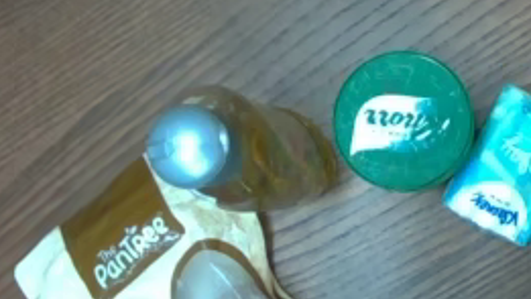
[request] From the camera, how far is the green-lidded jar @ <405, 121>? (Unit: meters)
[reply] 0.299 meters
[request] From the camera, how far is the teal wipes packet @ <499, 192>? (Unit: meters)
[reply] 0.352 meters
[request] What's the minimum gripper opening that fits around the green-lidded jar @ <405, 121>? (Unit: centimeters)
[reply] 6.3 centimeters
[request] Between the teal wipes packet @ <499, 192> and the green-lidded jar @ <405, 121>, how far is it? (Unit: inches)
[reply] 3.3 inches
